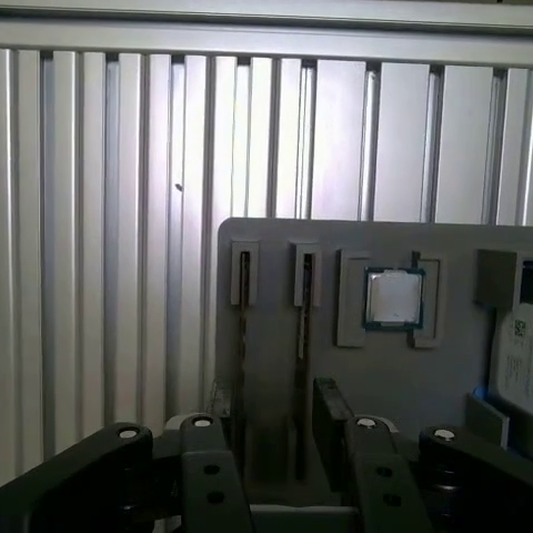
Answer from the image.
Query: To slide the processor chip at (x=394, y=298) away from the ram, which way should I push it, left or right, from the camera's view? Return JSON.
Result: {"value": "right"}
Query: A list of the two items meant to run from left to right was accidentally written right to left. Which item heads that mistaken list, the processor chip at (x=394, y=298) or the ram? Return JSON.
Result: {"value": "the processor chip"}
